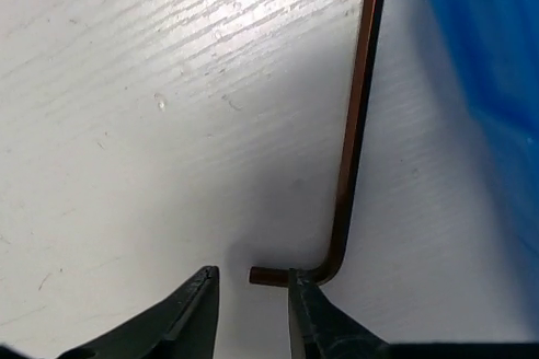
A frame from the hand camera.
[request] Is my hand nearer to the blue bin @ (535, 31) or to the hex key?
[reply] hex key
